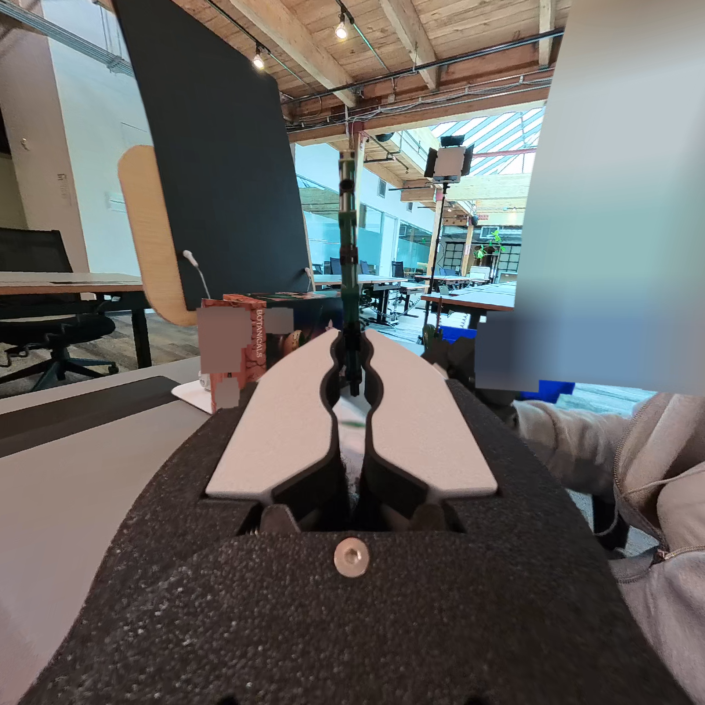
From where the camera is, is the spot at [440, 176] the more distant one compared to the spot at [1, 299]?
yes

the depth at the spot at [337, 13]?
The camera is 313.8 cm from the spot at [337, 13].

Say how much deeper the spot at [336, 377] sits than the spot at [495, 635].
The spot at [336, 377] is farther by 6.1 cm.

